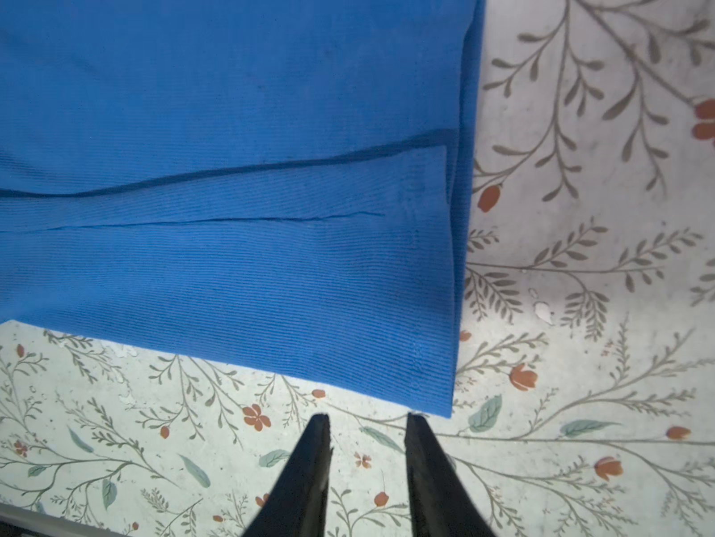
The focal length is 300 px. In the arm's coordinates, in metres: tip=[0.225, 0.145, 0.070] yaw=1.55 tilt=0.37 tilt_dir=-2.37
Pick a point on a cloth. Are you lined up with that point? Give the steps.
Cloth: pixel (238, 151)
Where the gripper would land: (395, 350)
Gap right in the image ≈ -0.070 m
Gap up in the image ≈ 0.087 m
Image right, in the arm's axes = (cos(yaw), sin(yaw)) = (cos(1.55), sin(1.55)) = (0.021, 1.000)
Image up, in the arm's axes = (-sin(yaw), cos(yaw)) = (-1.000, 0.021)
Move = gap right · image right + gap up · image up = -0.070 · (0.021, 1.000) + 0.087 · (-1.000, 0.021) = (-0.088, -0.068) m
Target = tip + move = (0.225, 0.145) + (-0.088, -0.068) = (0.137, 0.077) m
Length of the move = √((-0.088)² + (-0.068)²) = 0.111 m
Lined up (within 0.02 m)? 0.111 ≥ 0.02, so no
